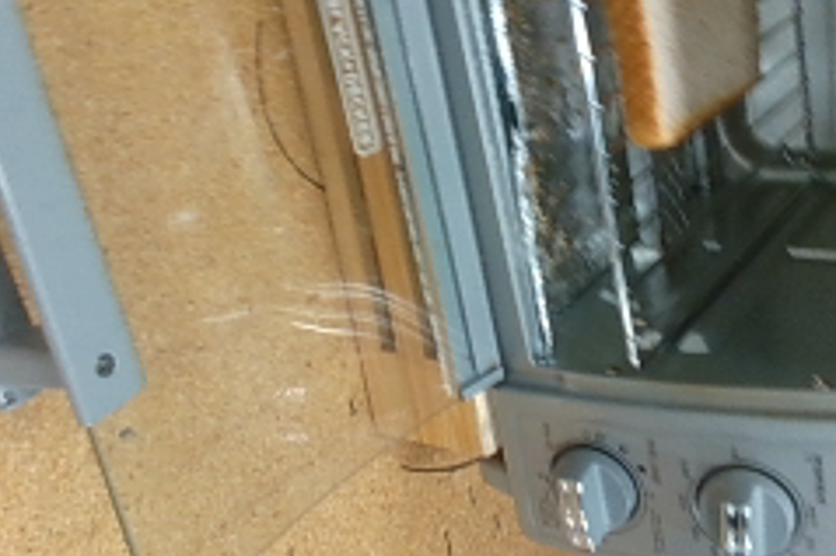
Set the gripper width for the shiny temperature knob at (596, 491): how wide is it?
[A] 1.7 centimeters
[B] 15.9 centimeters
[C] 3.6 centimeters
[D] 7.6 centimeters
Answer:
[C]
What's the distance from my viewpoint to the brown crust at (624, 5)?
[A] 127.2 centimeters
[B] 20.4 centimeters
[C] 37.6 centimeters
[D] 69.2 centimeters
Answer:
[C]
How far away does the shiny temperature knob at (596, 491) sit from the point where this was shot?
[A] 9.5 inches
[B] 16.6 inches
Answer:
[B]
